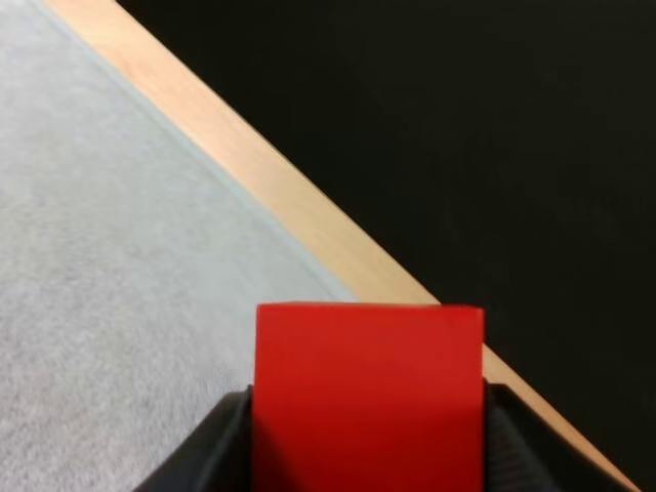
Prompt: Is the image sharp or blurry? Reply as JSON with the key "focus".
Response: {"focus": "blurry"}

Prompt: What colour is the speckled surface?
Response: Light grey

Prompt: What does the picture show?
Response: A red block is held between dark gripper fingers above a speckled grey surface with a light wood-coloured edge, next to a black area.

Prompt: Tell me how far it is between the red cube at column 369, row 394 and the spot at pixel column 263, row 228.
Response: 24.1cm

